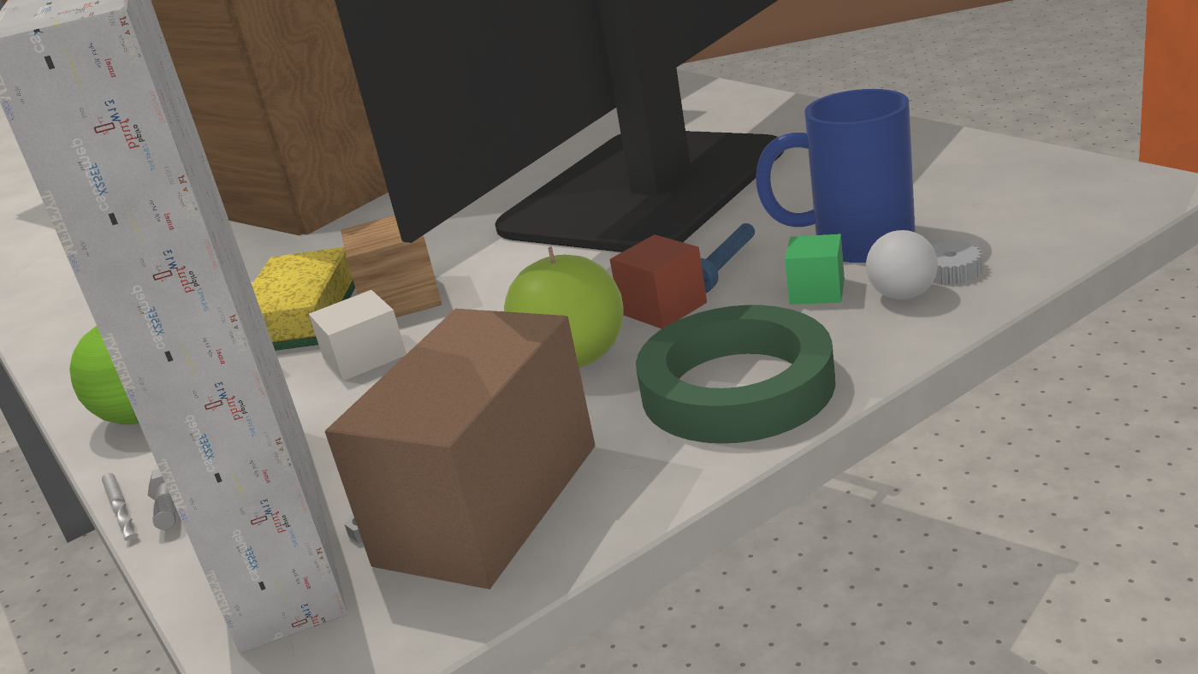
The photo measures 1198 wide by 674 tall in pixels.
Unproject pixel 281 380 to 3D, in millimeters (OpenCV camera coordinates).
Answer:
(-177, 24, 646)

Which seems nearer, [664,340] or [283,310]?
[664,340]

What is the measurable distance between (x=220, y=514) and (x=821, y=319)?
0.380 meters

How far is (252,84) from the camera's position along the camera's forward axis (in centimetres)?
93.9

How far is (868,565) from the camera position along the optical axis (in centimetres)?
166.6

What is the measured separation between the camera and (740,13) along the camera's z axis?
1042 millimetres

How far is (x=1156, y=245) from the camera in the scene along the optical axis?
74.2 cm

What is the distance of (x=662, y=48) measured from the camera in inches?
35.06

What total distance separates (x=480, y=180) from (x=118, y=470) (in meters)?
0.291

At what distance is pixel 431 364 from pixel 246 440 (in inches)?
4.30

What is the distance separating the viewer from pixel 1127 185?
2.641 feet

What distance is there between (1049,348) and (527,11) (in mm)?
1568

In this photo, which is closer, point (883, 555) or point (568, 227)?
point (568, 227)

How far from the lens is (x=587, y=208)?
3.000ft

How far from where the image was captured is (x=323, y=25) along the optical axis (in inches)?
38.30

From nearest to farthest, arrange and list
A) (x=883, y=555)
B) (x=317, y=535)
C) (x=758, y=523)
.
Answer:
(x=317, y=535), (x=758, y=523), (x=883, y=555)

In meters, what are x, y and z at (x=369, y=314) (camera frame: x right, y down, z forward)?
(-0.150, -0.015, 0.755)
